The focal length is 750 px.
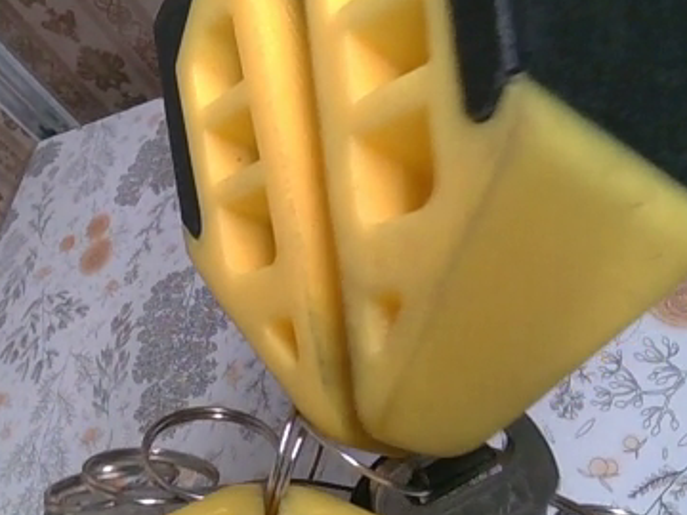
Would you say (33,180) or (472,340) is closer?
(472,340)

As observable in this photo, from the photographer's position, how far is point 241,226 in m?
0.10

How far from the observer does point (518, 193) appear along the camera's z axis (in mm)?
65

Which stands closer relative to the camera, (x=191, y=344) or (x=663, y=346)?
(x=663, y=346)

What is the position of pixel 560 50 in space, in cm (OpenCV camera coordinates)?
(1.9, -1.8, 6.7)

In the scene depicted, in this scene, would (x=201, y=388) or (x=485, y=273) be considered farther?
(x=201, y=388)

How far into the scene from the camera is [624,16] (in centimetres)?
7.5

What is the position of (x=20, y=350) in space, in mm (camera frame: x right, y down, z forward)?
(-300, 86, 660)

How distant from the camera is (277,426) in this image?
49.1 centimetres

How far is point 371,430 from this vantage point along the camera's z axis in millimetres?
79

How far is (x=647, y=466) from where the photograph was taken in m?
0.39

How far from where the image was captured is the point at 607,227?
7.0 centimetres

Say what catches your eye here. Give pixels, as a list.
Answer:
- dark key [489, 485]

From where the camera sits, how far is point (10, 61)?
2.815ft

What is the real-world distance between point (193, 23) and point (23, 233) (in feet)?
2.45

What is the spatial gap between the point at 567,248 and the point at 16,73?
929 millimetres

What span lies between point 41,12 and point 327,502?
854 mm

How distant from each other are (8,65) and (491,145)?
92.6cm
